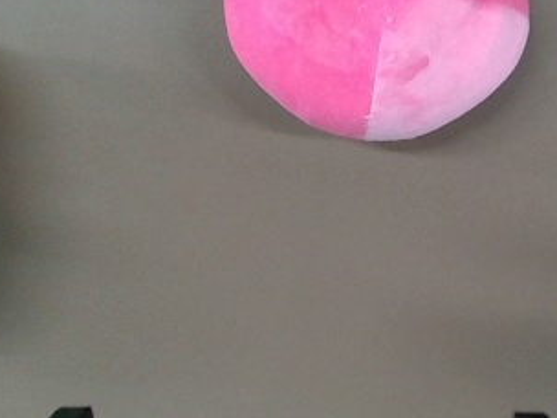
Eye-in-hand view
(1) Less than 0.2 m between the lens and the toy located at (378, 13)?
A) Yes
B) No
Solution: B) No
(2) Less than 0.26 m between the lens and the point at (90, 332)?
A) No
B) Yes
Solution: A) No
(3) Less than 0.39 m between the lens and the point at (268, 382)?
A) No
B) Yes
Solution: A) No
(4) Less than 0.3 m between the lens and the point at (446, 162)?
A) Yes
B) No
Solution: B) No
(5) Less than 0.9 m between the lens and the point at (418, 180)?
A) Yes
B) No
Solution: A) Yes
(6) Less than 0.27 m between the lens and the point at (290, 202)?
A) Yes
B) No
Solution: B) No
